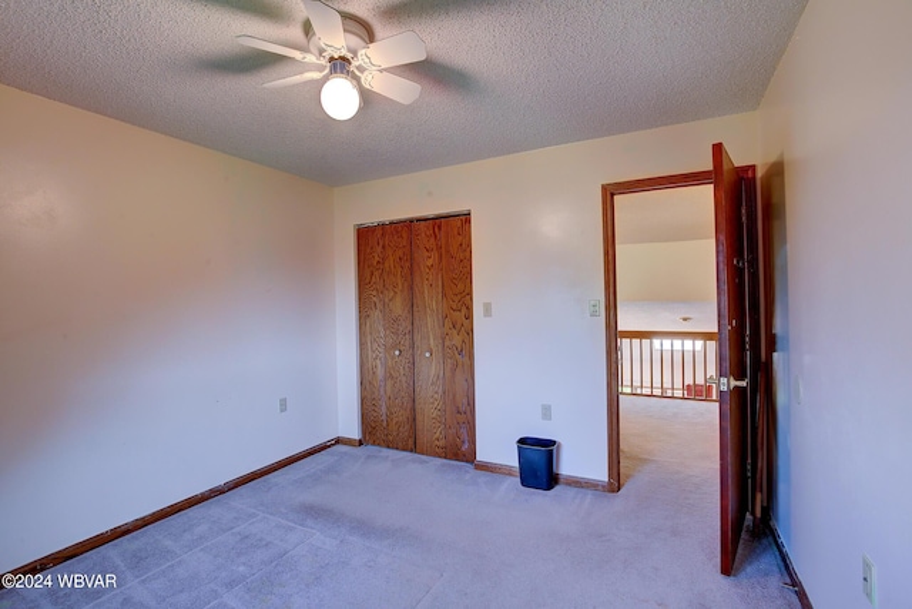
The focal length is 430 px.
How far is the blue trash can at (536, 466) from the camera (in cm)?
297.5
